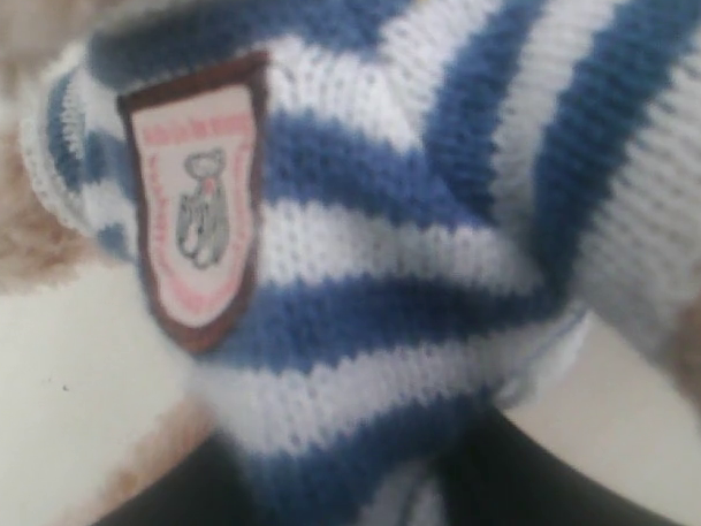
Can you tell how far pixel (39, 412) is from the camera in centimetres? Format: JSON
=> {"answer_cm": 29.8}
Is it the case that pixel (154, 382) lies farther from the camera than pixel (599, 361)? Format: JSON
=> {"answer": true}
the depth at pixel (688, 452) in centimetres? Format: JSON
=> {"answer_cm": 19.5}
